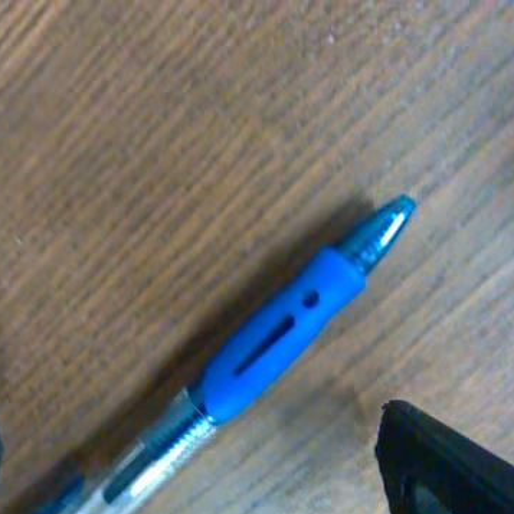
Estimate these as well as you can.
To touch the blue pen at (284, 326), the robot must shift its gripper 1.8 cm to the right, 2.1 cm up and 0.5 cm forward.
